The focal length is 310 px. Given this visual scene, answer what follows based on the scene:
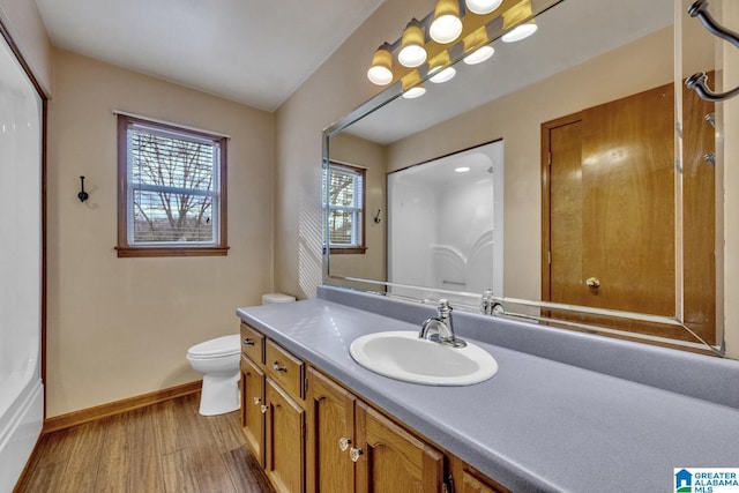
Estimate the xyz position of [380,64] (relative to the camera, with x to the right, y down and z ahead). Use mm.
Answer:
(54, -901, 1519)

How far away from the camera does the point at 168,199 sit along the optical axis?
7.81ft

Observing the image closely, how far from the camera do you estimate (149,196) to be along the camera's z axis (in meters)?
2.30

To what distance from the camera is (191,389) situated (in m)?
2.43

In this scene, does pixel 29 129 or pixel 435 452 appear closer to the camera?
pixel 435 452

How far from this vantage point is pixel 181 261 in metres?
2.40

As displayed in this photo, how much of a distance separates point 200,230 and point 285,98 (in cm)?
131

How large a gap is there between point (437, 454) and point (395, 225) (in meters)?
1.15

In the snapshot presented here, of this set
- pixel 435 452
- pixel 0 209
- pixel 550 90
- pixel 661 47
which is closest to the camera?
pixel 435 452

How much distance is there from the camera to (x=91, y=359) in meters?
2.06

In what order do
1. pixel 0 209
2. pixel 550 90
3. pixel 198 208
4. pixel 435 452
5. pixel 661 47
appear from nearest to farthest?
pixel 435 452 < pixel 661 47 < pixel 550 90 < pixel 0 209 < pixel 198 208

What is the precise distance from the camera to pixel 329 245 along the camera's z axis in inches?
81.1

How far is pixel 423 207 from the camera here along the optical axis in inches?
58.6

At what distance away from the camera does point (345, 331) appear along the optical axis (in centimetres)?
125

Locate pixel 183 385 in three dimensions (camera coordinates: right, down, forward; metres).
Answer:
(-1.45, 1.08, 2.40)

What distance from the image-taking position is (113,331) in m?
2.14

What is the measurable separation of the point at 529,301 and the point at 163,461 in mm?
2033

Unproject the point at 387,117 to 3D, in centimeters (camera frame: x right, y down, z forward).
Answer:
(10, -69, 164)

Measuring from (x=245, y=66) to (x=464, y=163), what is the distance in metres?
1.80

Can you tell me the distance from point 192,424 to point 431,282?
1.86 meters

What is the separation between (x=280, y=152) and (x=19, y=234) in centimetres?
174

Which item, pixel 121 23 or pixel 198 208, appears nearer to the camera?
pixel 121 23

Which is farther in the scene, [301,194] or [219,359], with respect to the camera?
[301,194]
